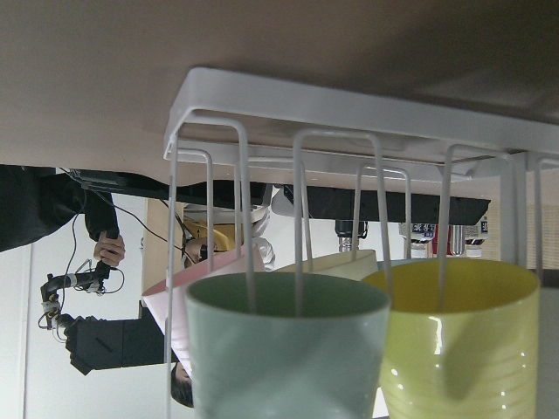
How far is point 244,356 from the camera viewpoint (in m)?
0.120

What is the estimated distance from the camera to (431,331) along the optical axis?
0.150 metres

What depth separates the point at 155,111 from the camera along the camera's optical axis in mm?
200

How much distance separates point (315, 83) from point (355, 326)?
88 mm

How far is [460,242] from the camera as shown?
75.9 cm

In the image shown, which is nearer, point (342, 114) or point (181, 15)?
point (181, 15)

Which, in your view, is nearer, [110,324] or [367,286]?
[367,286]

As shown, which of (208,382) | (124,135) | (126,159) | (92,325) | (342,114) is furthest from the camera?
(92,325)

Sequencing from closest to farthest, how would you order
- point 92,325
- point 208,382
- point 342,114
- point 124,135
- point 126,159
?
point 208,382, point 342,114, point 124,135, point 126,159, point 92,325

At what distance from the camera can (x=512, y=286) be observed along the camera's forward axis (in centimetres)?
18.0

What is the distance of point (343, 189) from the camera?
1.968 ft

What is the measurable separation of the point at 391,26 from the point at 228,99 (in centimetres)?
5.9

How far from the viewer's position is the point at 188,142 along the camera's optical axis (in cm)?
26.5

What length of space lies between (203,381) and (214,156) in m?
0.164

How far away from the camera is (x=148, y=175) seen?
18.93 inches

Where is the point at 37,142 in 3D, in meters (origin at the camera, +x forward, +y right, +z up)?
(0.297, -0.178, 0.051)

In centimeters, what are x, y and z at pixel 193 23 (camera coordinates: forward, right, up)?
(10.9, -2.3, 5.1)

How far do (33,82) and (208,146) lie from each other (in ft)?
0.384

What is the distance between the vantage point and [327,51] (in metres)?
0.125

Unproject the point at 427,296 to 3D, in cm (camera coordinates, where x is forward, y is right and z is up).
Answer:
(20.8, 7.6, -4.3)

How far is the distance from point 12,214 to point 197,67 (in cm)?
134.3

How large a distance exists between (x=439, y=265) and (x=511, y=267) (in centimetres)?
3.3

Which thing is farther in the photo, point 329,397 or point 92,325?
point 92,325
